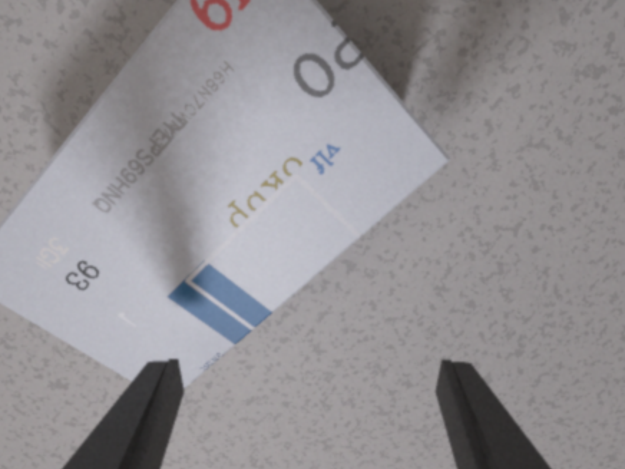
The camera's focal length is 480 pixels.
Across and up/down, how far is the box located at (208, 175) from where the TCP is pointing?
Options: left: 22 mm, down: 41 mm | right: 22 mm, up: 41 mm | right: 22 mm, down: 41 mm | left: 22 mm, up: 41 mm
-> left: 22 mm, up: 41 mm
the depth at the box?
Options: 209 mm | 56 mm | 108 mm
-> 108 mm
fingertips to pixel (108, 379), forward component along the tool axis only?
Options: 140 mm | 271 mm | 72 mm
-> 72 mm
